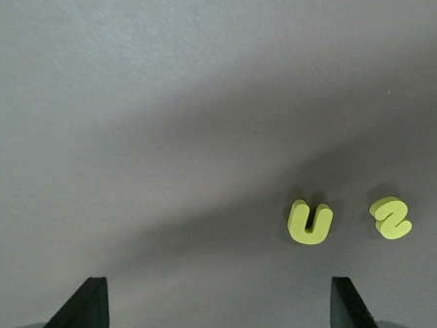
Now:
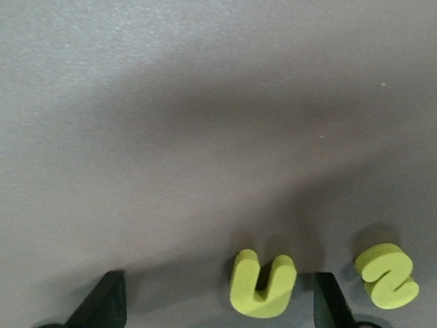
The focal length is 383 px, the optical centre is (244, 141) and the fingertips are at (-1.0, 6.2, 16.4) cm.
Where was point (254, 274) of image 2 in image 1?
[306, 215]
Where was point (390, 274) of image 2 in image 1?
[392, 215]
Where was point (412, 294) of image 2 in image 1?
[407, 228]
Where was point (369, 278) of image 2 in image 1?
[379, 217]
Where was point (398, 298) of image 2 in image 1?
[397, 232]
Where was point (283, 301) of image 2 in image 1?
[324, 233]
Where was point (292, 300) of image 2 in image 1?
[330, 232]
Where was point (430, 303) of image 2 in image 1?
[420, 235]
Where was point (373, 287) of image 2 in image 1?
[381, 224]
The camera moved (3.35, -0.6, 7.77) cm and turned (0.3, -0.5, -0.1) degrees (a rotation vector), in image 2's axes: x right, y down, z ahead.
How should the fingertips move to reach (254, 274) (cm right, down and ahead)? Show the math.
Same point in image 1: (306, 215)
Lens distortion: small
With the camera's turn undone = (306, 215) rotated by (-0.3, 0.5, 0.1) degrees = (309, 217)
Parallax in y = 217 − 274 = -57 px
Pixels from centre = 217 − 141 = 76 px
Depth = (focal length × move down − pixels from centre × move ahead) / parallax = (383 × (-0.6) − 76 × 7.77) / (-57) = (-229.8 − 590.52) / (-57) = -820.32 / (-57) = 14.4 cm
Right of the camera = (x − centre x) × depth / focal length = (254 − 244) × 14.4 / 383 = 0.4 cm
Down from the camera = (y − centre y) × depth / focal length = (274 − 141) × 14.4 / 383 = 5.0 cm
Offset = (right, down, depth) − fingertips = (0.4, 5.0, 14.4) − (-1.0, 6.2, 16.4) = (1.4, -1.2, -2.0) cm
Is that point where the fingertips would close? maybe
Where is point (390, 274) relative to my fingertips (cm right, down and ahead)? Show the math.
Same point in image 1: (392, 215)
Lens distortion: small
With the camera's turn undone = (392, 215) rotated by (-0.3, 0.5, 0.1) degrees = (396, 218)
Parallax in y = 218 − 274 = -56 px
Pixels from centre = 218 − 141 = 77 px
Depth = (focal length × move down − pixels from centre × move ahead) / parallax = (383 × (-0.6) − 77 × 7.77) / (-56) = (-229.8 − 598.29) / (-56) = -828.09 / (-56) = 14.8 cm
Right of the camera = (x − centre x) × depth / focal length = (390 − 244) × 14.8 / 383 = 5.6 cm
Down from the camera = (y − centre y) × depth / focal length = (274 − 141) × 14.8 / 383 = 5.1 cm
Offset = (right, down, depth) − fingertips = (5.6, 5.1, 14.8) − (-1.0, 6.2, 16.4) = (6.6, -1.1, -1.6) cm
Is that point where the fingertips would close? no
